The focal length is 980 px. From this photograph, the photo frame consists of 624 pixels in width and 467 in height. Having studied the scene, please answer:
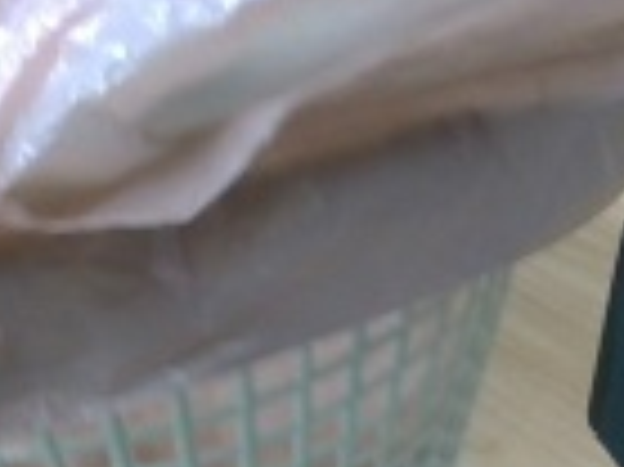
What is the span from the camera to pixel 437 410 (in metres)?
0.23

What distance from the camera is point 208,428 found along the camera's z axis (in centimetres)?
19.0

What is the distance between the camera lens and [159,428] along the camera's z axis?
0.607 ft

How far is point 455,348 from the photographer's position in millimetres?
221

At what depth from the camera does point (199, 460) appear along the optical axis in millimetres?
194

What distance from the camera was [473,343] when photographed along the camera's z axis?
23.1 cm

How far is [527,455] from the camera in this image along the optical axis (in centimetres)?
38.2
